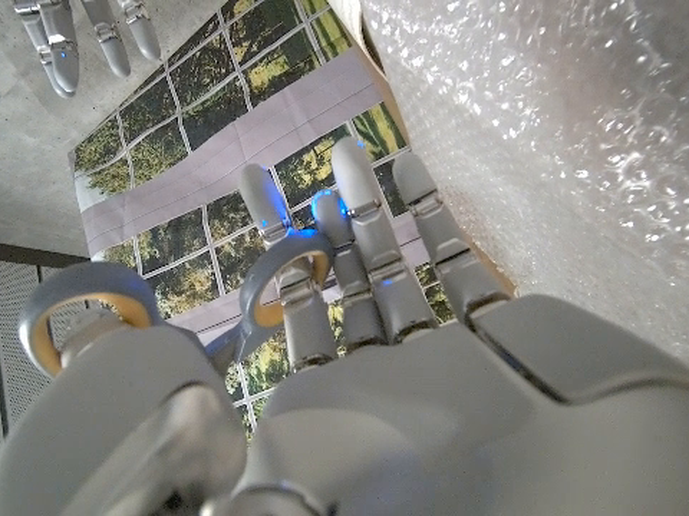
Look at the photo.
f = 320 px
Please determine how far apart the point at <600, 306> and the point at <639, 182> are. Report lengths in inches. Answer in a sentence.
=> The Euclidean distance from the point at <600, 306> to the point at <639, 182> measures 5.4 in.
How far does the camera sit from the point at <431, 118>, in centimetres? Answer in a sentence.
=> Seen from the camera, the point at <431, 118> lies at a depth of 25.1 cm.
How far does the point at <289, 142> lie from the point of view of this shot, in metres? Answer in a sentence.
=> Along the camera's viewing axis, the point at <289, 142> is 0.745 m out.
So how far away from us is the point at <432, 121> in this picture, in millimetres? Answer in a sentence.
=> From the lens, the point at <432, 121> is about 251 mm away.
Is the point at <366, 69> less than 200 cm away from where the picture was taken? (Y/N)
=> Y
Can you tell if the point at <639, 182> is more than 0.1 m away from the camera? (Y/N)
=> Y
